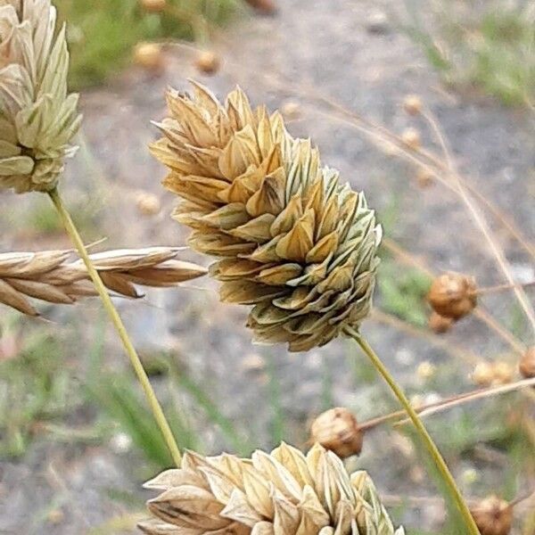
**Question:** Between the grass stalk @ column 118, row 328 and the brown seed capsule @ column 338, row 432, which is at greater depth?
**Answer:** the brown seed capsule

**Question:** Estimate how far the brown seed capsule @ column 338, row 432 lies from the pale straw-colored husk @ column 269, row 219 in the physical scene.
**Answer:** roughly 2.8 inches

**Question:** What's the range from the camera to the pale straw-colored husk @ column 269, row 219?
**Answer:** roughly 6.6 inches

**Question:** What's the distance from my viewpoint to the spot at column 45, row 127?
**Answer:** roughly 6.6 inches

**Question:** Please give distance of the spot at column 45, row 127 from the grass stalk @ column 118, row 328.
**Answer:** roughly 1.0 inches

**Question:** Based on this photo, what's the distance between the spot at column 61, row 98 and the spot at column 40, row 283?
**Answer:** roughly 1.2 inches

